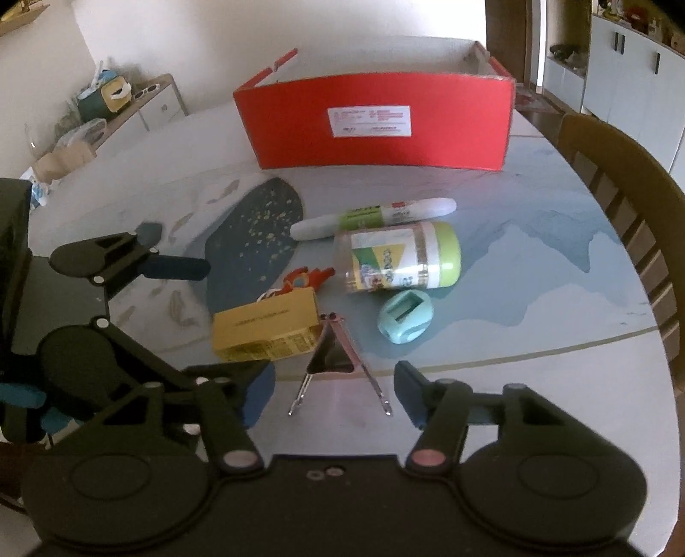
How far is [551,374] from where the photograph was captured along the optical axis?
16.7 cm

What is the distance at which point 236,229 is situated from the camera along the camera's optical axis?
0.989 feet

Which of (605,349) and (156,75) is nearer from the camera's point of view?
(605,349)

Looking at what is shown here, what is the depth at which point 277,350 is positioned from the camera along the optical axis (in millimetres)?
197

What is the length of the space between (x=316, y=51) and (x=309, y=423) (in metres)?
0.489

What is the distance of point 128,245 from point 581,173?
0.602m

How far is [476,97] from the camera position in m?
0.224

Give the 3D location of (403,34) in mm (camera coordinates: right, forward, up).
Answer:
(250, 877, 967)

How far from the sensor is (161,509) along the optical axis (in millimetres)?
38

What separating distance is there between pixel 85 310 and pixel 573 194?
1.372ft

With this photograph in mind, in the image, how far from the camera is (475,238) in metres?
0.243

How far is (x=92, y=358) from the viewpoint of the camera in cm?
11.3

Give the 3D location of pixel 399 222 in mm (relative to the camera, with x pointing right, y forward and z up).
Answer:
(53, 258, 59)

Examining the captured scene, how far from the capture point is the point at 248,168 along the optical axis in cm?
37.3

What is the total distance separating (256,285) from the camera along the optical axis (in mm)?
254

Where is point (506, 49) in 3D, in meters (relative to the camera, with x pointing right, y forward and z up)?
(1.483, 1.859, 2.124)

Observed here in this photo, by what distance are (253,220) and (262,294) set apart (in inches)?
3.84

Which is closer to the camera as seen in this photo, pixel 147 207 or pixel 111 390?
pixel 111 390

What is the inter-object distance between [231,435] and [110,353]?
100 mm

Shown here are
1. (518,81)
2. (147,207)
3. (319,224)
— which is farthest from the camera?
(518,81)

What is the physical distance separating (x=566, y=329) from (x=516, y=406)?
15.7 cm

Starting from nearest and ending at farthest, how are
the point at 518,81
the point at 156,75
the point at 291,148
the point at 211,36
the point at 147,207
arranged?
the point at 291,148 → the point at 147,207 → the point at 211,36 → the point at 156,75 → the point at 518,81

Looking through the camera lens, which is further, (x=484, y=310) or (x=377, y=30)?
(x=377, y=30)
